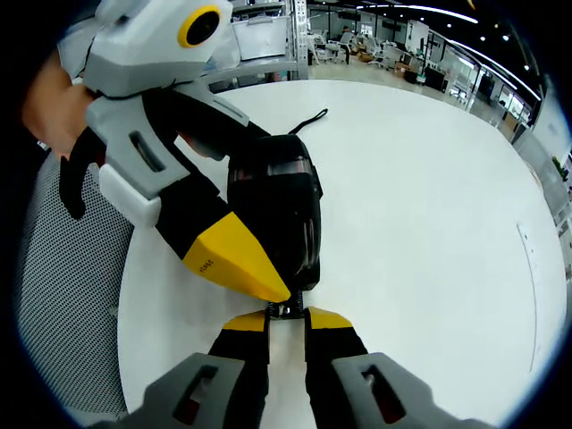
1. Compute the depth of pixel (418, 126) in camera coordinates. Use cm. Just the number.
25.4
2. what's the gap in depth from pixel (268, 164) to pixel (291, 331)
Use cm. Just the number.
3.3
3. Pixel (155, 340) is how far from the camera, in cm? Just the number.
11.1
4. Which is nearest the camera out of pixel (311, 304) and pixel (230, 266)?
pixel (230, 266)
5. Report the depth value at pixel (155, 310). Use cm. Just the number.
12.6
